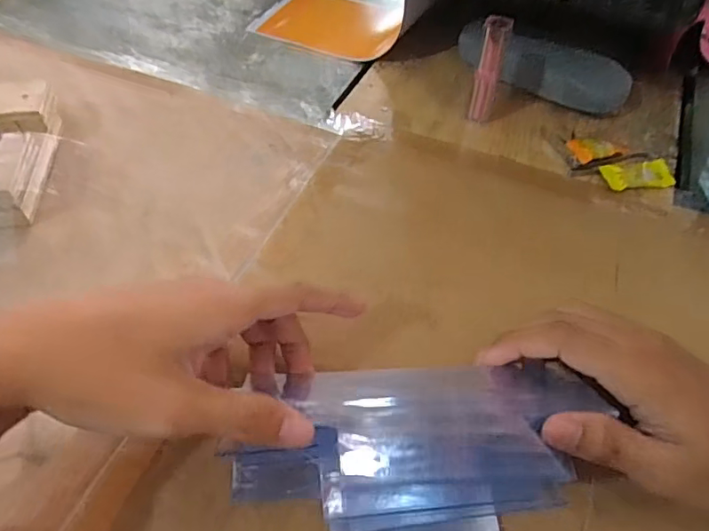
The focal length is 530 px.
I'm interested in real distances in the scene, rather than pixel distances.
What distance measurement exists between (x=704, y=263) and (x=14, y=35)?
636mm

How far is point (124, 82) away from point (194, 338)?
0.359m

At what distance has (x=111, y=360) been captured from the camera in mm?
199

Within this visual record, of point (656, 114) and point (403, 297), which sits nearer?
point (403, 297)

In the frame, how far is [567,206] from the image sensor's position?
39.2cm

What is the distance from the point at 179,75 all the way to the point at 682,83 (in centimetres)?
47.6

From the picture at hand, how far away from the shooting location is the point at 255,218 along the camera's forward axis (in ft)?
1.212

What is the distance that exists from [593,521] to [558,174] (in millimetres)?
256

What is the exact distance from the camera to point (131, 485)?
0.851ft

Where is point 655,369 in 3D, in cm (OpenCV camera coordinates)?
(14.0, 4.9, 24.7)

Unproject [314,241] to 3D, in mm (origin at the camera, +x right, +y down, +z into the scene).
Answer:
(-28, -17, 365)

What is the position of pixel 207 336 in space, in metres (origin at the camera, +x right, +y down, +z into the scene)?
(-0.061, 0.030, 0.217)

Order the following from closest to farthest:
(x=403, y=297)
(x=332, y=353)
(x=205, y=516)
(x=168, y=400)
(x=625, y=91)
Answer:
1. (x=168, y=400)
2. (x=205, y=516)
3. (x=332, y=353)
4. (x=403, y=297)
5. (x=625, y=91)

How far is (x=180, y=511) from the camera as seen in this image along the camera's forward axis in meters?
0.254

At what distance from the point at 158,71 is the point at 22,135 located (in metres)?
0.163

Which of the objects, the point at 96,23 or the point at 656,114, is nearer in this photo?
the point at 656,114

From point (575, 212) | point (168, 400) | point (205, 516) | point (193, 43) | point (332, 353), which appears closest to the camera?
point (168, 400)

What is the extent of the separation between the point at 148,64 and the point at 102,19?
0.375 feet

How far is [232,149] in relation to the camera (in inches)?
16.36

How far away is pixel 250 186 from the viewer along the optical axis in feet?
1.276

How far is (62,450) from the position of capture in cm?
26.5

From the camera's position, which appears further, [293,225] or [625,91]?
[625,91]

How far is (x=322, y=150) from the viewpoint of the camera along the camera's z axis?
419 mm
